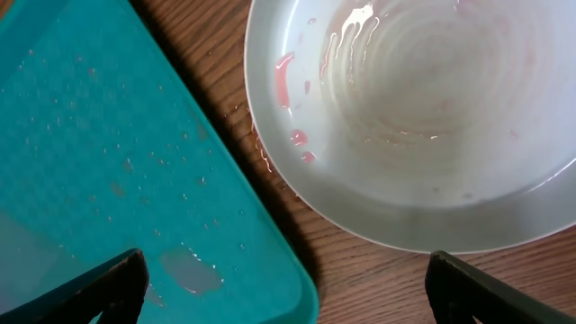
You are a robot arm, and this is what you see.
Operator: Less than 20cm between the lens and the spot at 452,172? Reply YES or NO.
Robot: YES
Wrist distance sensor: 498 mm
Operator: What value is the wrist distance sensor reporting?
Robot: The wrist distance sensor reports 498 mm.
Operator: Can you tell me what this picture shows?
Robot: A white dish with reddish liquid drops and a teal tray with wet spots sit on a brown wood-grain surface, with two dark gripper fingers at the bottom edge.
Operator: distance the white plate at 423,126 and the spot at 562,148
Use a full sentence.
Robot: In the real scene, the white plate at 423,126 and the spot at 562,148 are separated by 6.3cm, point to point.
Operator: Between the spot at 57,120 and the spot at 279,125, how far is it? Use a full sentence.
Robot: Going straight from the spot at 279,125 to the spot at 57,120 covers 18.8cm.
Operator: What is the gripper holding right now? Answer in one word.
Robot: Nothing
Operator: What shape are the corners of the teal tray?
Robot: The tray's visible corner is rounded.
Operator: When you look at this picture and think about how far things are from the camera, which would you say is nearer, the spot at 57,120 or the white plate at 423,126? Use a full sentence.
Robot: Of the spot at 57,120 and the white plate at 423,126, the lower depth value goes to the white plate at 423,126.
